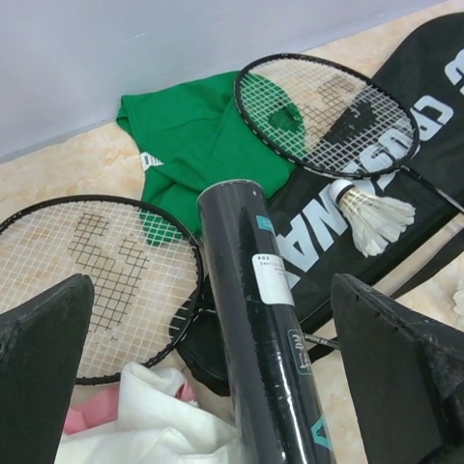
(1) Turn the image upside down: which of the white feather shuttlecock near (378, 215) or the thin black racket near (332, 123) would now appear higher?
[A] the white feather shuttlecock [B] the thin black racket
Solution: [A] the white feather shuttlecock
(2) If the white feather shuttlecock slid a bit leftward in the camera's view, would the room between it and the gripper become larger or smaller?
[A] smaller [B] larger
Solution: [A] smaller
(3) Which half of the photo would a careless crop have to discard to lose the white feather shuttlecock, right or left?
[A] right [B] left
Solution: [A] right
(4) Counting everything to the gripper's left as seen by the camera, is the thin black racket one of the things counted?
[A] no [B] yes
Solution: [A] no
